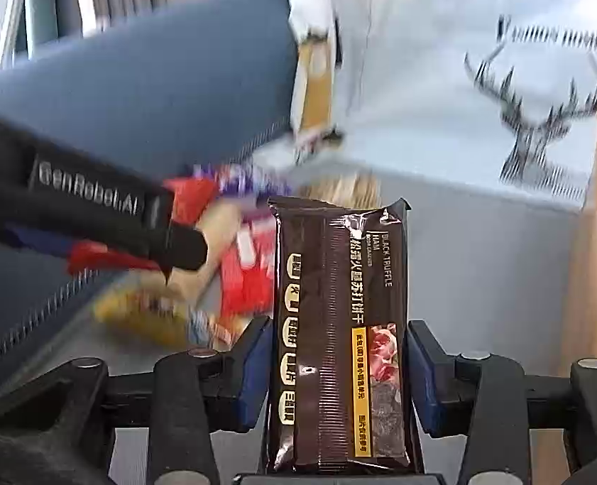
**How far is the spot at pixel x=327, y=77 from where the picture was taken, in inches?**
23.5

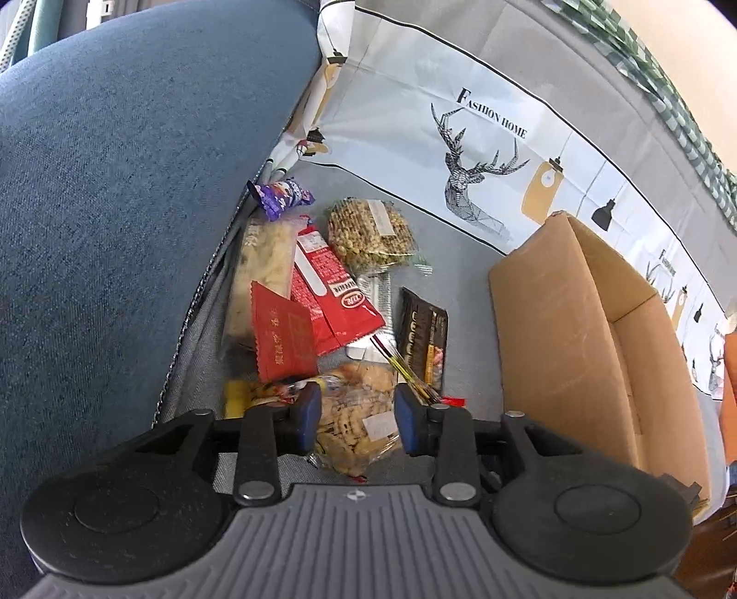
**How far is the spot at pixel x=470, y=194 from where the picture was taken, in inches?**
20.0

